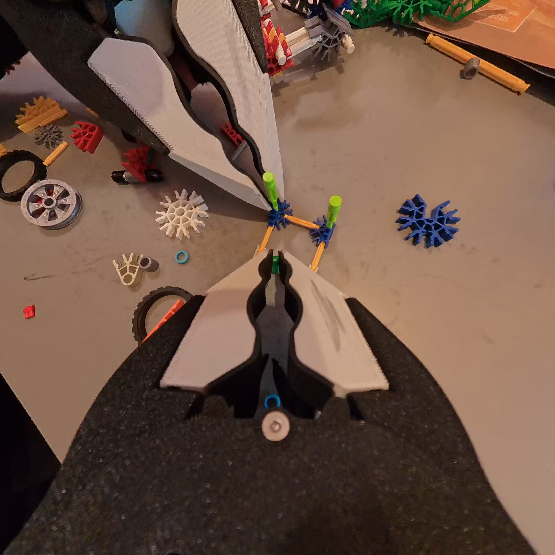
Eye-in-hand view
Need to know the nearer one: the surface at (1, 384) or the surface at (117, 471).
The surface at (117, 471)
Let me know the depth of the surface at (387, 120).
7.1 inches
I'd like to know the distance between the surface at (132, 125) and the surface at (96, 201).
4.3 inches
Length of the straight line joining the surface at (479, 274) and the surface at (387, 120)?
5.2 inches
Estimate depth: the surface at (223, 109).
7.7 inches
